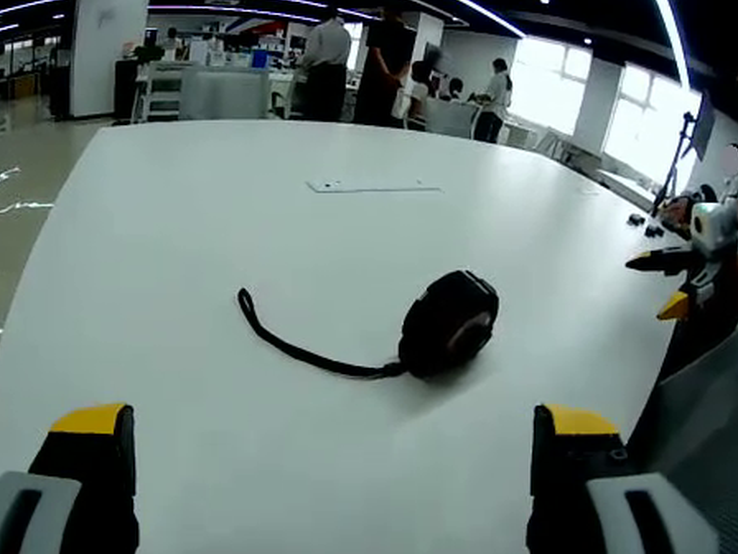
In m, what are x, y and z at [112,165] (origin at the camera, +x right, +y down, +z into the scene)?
(-0.502, -0.210, 0.521)

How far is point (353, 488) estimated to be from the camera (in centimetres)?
19.9

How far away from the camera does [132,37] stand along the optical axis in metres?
3.321

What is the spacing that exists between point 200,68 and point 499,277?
1.621 meters

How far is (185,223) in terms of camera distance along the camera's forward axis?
411mm

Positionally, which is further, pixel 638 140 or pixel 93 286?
pixel 638 140

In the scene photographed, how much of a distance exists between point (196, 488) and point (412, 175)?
2.465 ft

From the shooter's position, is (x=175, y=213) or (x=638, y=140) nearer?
(x=175, y=213)

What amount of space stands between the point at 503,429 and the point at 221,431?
8.71 inches

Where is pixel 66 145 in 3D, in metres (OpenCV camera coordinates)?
(-3.384, -1.405, 2.578)

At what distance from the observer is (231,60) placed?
14.746 ft

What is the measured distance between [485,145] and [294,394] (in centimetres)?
161.2

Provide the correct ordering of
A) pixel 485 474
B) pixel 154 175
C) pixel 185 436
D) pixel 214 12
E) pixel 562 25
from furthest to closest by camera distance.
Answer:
pixel 214 12
pixel 562 25
pixel 154 175
pixel 485 474
pixel 185 436

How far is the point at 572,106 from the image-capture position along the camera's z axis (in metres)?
4.821

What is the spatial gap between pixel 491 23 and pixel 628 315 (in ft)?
23.794

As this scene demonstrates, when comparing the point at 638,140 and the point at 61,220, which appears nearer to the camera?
the point at 61,220

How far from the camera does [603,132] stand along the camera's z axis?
446.2 cm

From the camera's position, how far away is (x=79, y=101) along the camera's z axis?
3.280 metres

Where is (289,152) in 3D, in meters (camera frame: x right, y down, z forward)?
(-0.184, -0.287, 0.753)

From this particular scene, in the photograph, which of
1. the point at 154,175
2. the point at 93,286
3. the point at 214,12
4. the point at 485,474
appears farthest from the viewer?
the point at 214,12

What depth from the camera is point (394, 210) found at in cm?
58.9

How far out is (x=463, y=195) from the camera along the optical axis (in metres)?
0.750

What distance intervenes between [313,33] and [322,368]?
10.432 ft
